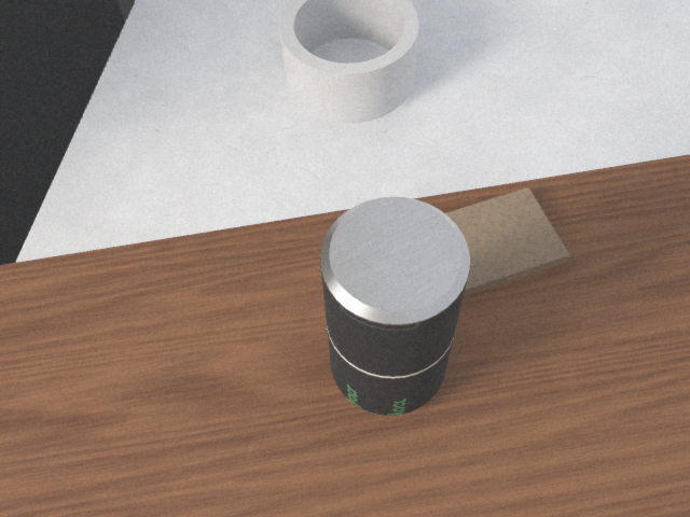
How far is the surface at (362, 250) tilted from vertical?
90°
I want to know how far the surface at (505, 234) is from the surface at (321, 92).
15.7cm
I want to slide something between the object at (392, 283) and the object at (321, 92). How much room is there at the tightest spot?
15.2cm
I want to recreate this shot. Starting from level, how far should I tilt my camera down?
59°
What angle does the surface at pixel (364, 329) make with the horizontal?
90°
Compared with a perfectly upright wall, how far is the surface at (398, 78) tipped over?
0°
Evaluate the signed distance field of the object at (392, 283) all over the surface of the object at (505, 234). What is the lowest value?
2.6cm
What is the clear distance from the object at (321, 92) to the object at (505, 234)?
9.8cm
